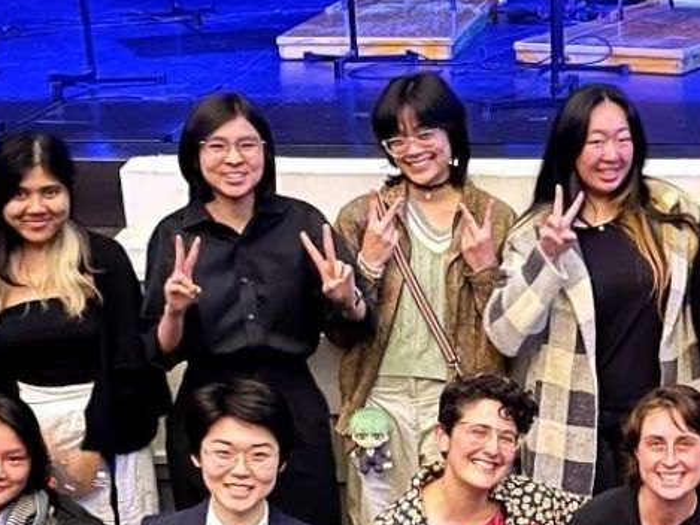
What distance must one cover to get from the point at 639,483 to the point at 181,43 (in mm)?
3616

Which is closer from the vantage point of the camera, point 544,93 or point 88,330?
point 88,330

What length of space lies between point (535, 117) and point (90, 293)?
5.76 ft

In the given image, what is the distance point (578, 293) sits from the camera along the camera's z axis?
9.69ft

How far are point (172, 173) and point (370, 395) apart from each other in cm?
85

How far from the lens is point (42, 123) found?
457 cm

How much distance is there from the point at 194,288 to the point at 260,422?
388 mm

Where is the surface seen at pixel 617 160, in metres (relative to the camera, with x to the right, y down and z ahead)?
(0.51, -0.20, 2.93)

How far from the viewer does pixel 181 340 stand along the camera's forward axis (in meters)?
3.06

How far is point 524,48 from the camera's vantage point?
524 cm

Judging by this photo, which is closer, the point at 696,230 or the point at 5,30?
the point at 696,230

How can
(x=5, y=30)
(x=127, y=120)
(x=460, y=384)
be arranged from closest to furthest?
(x=460, y=384)
(x=127, y=120)
(x=5, y=30)

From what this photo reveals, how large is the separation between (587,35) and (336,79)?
3.05 ft

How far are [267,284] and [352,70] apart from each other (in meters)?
2.26

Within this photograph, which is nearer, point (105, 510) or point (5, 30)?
point (105, 510)

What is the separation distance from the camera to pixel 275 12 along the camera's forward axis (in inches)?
265

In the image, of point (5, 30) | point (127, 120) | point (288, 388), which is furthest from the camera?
point (5, 30)

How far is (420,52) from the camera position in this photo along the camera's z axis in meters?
5.41

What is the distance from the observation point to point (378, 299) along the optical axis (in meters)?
3.12

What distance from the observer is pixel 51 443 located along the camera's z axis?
3.07m

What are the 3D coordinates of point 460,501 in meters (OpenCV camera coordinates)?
(0.19, 0.42, 2.67)

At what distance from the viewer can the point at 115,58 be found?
566 cm

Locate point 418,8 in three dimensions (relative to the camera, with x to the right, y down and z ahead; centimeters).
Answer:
(28, -102, 621)
